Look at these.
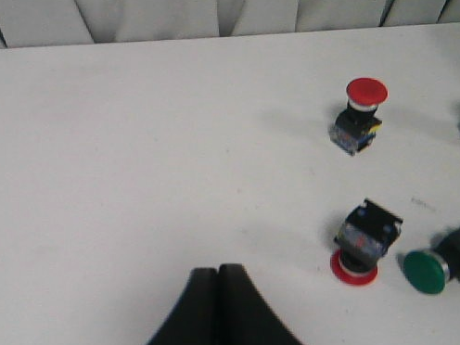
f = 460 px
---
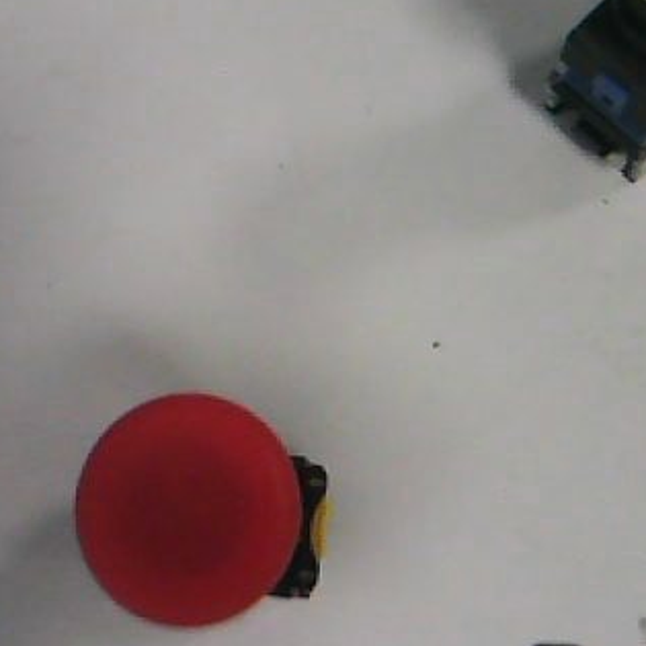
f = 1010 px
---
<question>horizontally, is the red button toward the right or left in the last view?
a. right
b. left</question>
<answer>b</answer>
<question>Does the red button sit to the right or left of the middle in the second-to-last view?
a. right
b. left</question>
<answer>a</answer>
